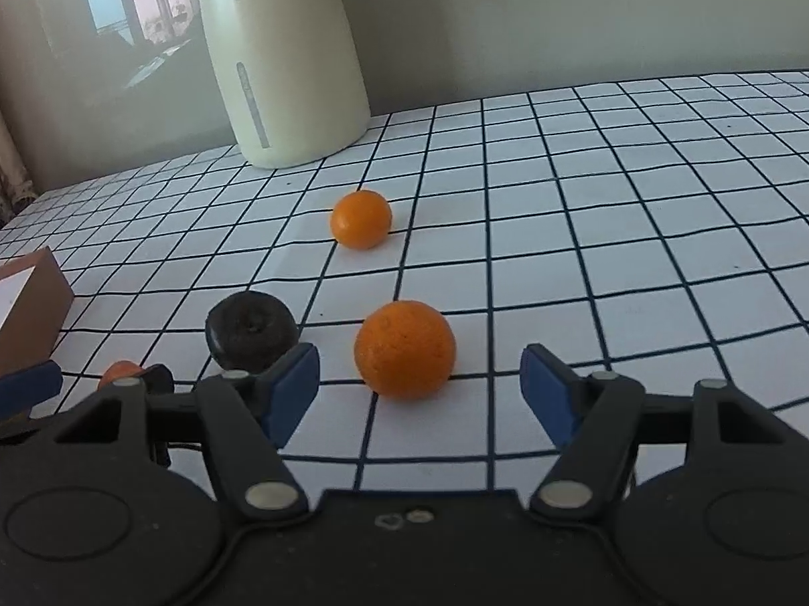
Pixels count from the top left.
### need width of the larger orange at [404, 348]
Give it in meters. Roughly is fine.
0.04 meters

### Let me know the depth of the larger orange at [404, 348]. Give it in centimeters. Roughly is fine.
18 centimeters

